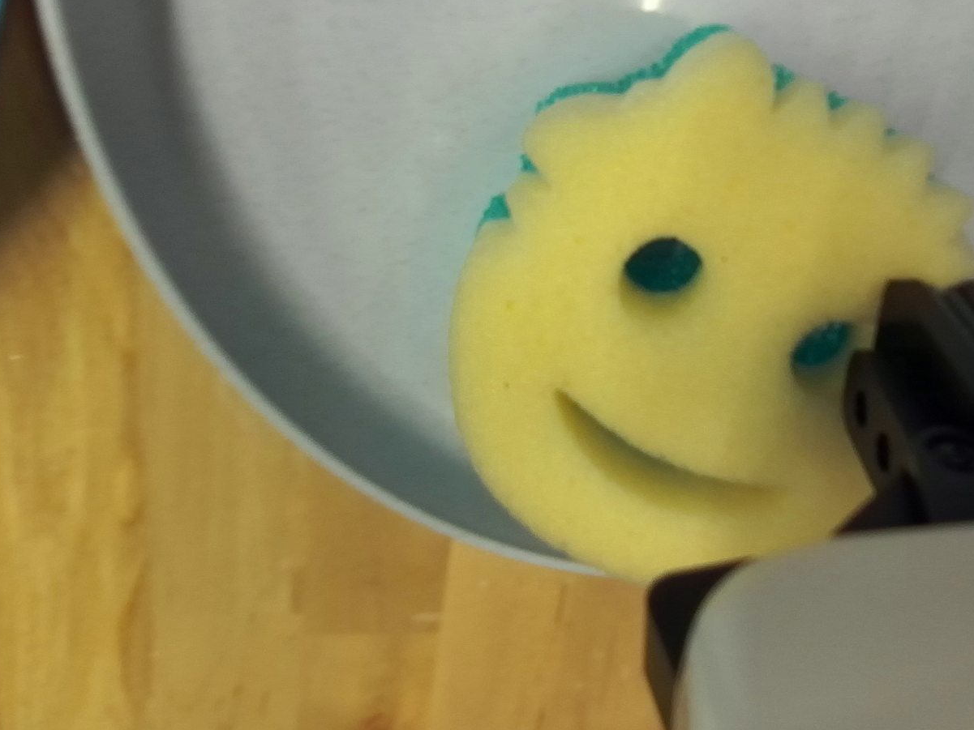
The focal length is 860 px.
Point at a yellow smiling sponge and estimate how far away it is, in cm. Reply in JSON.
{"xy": [714, 214], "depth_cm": 14.6}
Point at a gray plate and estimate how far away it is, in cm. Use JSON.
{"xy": [309, 68], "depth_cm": 16.1}
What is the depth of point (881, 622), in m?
0.071
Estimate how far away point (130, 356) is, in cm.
18.1
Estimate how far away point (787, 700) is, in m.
0.066
